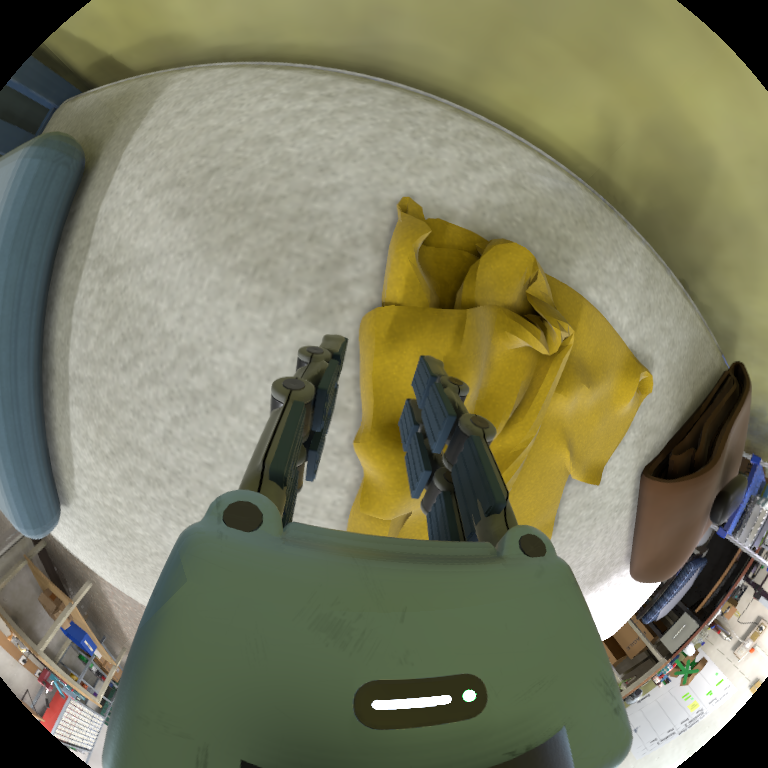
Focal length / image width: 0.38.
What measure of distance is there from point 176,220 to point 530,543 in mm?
319

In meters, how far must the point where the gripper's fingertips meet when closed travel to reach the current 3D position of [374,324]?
0.08

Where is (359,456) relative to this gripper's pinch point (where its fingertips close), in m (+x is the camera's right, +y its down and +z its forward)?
(-0.014, 0.047, 0.069)

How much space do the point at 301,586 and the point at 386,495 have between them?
0.18 meters

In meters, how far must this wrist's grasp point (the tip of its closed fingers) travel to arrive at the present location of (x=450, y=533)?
0.08

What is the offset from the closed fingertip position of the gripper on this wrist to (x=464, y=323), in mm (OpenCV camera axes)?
(58, -49, 35)

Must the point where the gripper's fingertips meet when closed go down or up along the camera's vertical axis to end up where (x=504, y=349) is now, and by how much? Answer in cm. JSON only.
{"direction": "up", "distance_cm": 3.7}

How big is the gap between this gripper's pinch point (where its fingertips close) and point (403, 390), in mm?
72

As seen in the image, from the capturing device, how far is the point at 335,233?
0.20 meters

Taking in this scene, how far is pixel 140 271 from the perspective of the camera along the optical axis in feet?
0.64

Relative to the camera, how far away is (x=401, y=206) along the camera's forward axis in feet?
0.66

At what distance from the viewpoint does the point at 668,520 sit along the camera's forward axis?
24.1 cm

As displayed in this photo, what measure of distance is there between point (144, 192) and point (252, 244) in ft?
0.52

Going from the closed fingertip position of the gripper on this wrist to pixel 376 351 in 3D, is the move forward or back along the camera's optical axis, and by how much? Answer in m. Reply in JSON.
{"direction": "forward", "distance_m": 0.058}

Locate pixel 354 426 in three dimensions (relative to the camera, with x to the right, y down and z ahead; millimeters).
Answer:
(-24, 35, 236)

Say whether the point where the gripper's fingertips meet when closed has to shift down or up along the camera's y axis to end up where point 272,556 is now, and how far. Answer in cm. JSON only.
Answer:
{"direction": "down", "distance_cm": 1.9}

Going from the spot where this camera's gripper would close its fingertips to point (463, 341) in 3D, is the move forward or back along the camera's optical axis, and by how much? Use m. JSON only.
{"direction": "forward", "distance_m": 0.039}

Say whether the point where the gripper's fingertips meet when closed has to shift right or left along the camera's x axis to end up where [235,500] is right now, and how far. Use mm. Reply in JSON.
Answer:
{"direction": "left", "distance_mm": 24}

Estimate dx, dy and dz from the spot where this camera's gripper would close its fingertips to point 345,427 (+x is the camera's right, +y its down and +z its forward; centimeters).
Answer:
(-2.7, 2.7, 8.7)

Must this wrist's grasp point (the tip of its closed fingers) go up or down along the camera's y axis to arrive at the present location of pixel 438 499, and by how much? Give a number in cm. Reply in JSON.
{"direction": "down", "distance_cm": 3.6}
